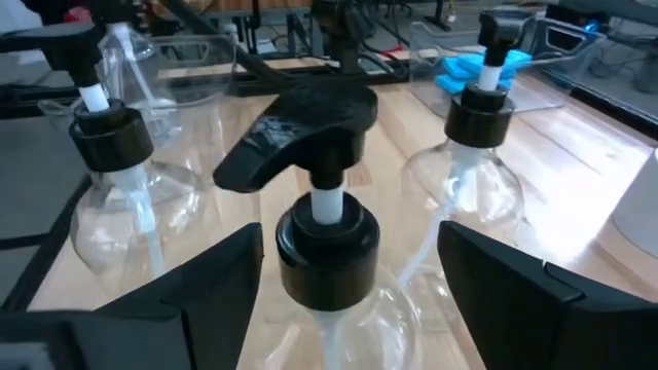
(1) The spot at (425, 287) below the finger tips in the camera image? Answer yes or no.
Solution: yes
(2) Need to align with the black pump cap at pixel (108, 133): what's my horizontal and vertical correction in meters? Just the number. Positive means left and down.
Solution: (0.107, -0.026)
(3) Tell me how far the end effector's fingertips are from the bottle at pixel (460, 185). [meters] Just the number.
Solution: 0.096
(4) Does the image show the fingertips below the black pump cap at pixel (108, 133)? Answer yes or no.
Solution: yes
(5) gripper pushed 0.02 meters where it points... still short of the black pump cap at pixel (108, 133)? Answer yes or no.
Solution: yes
